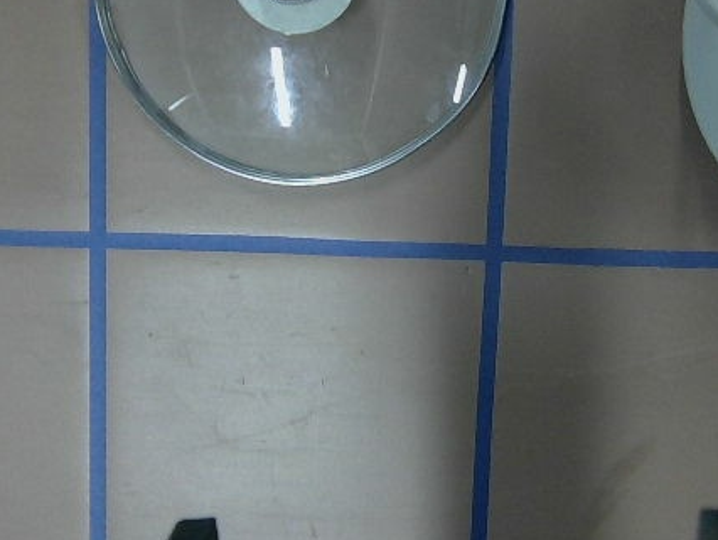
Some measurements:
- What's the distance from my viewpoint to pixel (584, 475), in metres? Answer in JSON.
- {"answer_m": 0.485}
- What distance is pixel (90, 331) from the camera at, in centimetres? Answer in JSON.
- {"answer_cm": 48.6}
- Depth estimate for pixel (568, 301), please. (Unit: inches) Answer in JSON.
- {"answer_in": 18.5}
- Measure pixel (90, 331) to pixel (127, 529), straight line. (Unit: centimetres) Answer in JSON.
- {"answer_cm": 12.8}
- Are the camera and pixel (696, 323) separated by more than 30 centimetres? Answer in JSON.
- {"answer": true}
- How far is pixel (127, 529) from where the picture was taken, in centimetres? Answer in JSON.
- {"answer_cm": 50.3}
